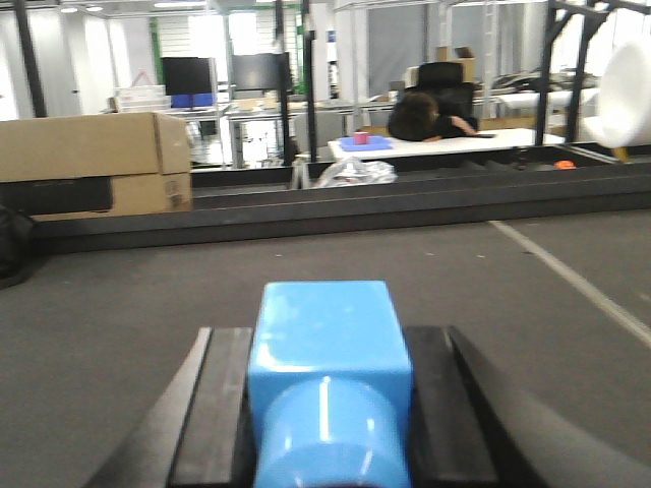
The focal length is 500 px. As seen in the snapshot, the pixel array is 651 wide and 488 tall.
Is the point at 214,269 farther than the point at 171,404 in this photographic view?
Yes

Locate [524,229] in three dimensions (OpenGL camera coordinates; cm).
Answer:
(41.5, -0.4, -104.5)

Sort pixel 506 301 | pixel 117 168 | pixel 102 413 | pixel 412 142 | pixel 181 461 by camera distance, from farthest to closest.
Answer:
pixel 412 142, pixel 117 168, pixel 506 301, pixel 102 413, pixel 181 461

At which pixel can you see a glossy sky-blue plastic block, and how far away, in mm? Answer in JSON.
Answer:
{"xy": [326, 367], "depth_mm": 87}

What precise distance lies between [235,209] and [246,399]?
100.5cm

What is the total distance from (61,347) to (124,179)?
0.448 m

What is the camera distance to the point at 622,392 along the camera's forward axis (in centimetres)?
54.4

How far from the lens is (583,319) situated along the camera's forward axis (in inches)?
27.37

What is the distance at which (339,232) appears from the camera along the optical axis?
1.103 metres

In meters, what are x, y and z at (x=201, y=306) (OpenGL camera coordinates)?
(-0.196, -0.128, -0.810)

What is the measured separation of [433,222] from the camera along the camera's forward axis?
1.108 meters

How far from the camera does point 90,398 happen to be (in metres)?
0.600

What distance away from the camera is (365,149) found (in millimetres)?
2241

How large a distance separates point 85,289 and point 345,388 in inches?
36.41

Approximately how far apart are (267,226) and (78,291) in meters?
0.383

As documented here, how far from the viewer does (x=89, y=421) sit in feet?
1.837

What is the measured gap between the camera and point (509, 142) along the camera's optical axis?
223.3 cm
